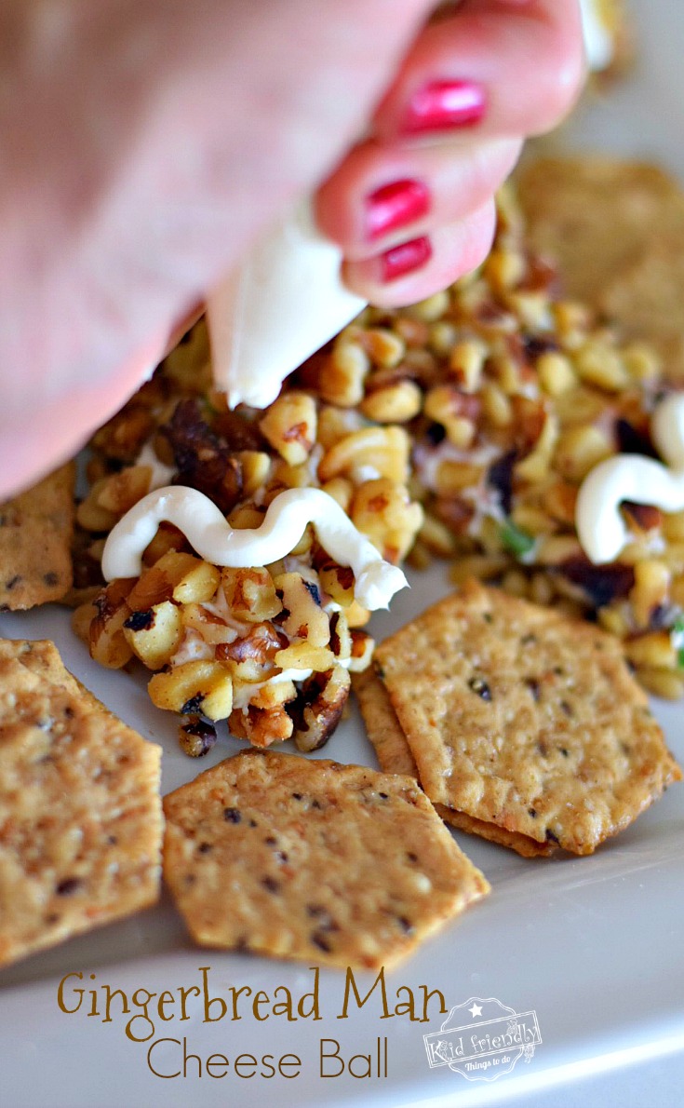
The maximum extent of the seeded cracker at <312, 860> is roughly 4.6 cm.
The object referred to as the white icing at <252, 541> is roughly 4.4 cm long.
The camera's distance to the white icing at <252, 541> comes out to 23.4 cm.
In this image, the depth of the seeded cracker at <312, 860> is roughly 22.4 cm.
